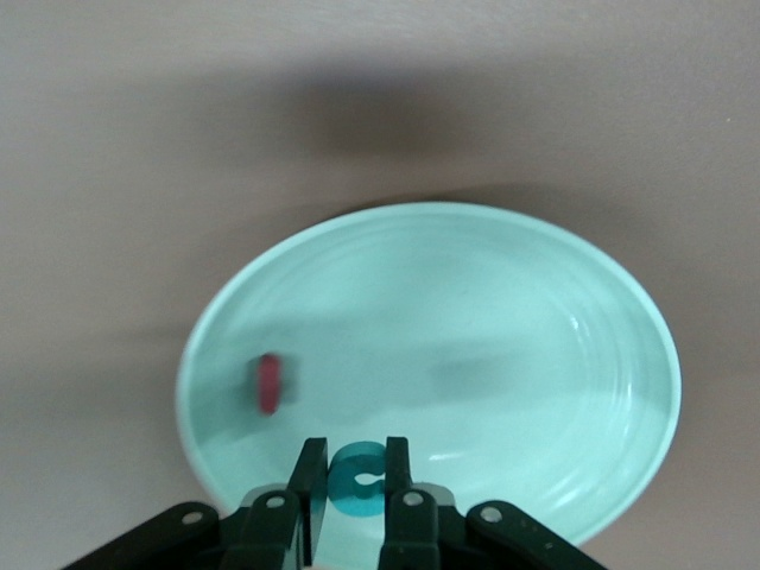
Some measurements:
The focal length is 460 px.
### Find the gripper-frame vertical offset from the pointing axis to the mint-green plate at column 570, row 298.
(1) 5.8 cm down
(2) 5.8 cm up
2

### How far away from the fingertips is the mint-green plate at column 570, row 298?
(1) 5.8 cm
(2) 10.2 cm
2

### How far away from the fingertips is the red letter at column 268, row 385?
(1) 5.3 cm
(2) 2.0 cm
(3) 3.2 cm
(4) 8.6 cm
1

